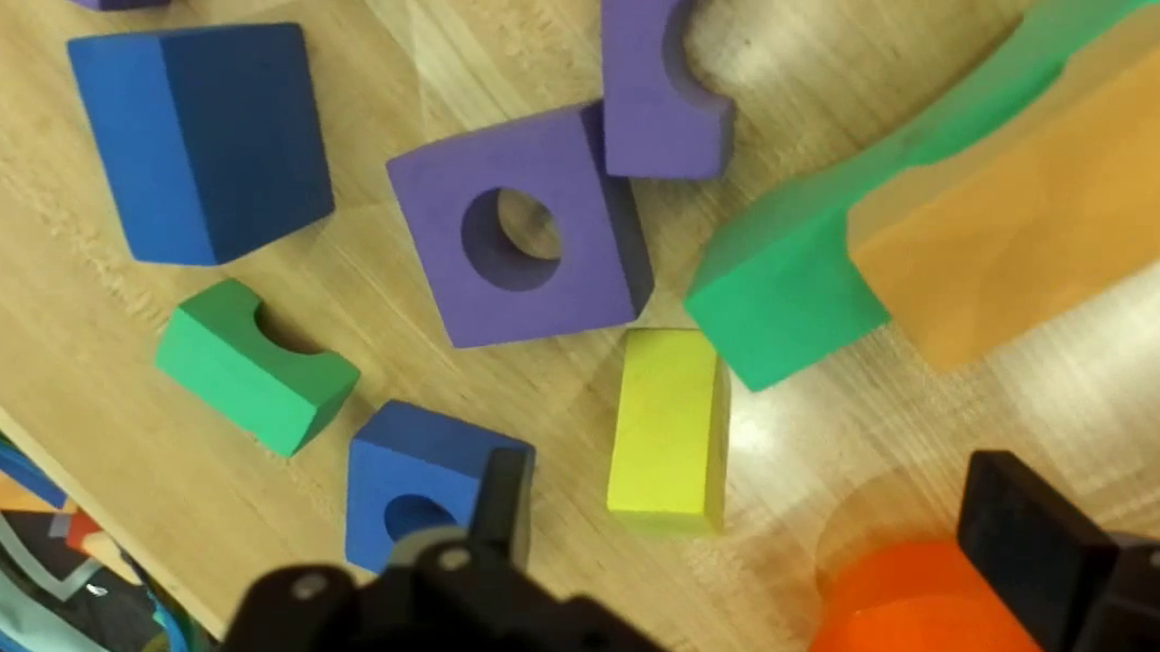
Now determine: the orange arch near x=1076, y=194 or the yellow triangle, which is farther from the camera?

The yellow triangle

Check the length of the yellow triangle. Give it in cm.

8.3 cm

Could you tell me whether the yellow triangle would fit into a gap 3 cm wide? Reply YES or NO.

NO

Looking at this photo, what's the depth of the smaller green arch near x=260, y=367? Give it in cm.

34.6 cm

Length of the straight line joining the orange arch near x=1076, y=194 and the yellow triangle near x=668, y=422? Give it in cm.

17.4 cm

